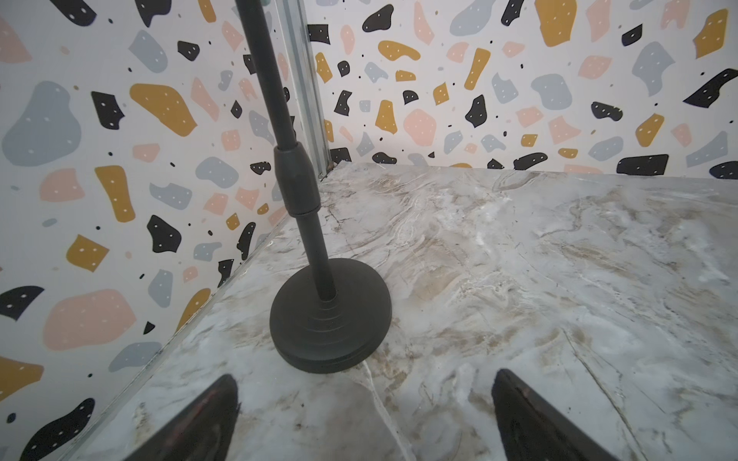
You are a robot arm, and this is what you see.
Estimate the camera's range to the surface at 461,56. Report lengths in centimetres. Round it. Its depth is about 39 cm.
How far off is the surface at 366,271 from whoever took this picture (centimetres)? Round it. About 27 cm from the camera.
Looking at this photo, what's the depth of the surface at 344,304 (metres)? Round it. The depth is 0.24 m.
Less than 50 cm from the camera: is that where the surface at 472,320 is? yes
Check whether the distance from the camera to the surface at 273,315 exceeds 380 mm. no
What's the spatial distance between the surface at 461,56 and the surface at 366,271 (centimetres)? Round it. Just about 34 cm.
